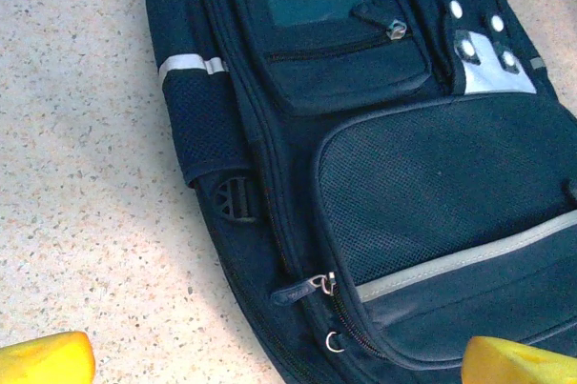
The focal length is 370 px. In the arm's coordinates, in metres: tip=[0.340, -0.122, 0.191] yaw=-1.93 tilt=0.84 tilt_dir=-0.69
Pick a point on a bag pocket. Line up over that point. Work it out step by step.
Bag pocket: at (330, 52)
Where the gripper would land: (191, 343)
Offset right in the image ≈ 0.069 m
Offset up in the image ≈ 0.187 m
Image right, in the arm's axes = (cos(yaw), sin(yaw)) = (cos(-1.93), sin(-1.93)) = (-0.352, -0.936)
Image up, in the arm's axes = (-sin(yaw), cos(yaw)) = (0.936, -0.352)
Move = offset right * image right + offset up * image up = 0.069 * (-0.352, -0.936) + 0.187 * (0.936, -0.352) = (0.151, -0.130) m
Goal = tip + move = (0.340, -0.122) + (0.151, -0.130) = (0.491, -0.252) m
Length of the move = sqrt(0.151^2 + (-0.130)^2) = 0.199 m
Already lined up (within 0.02 m)? 0.199 >= 0.02, so no
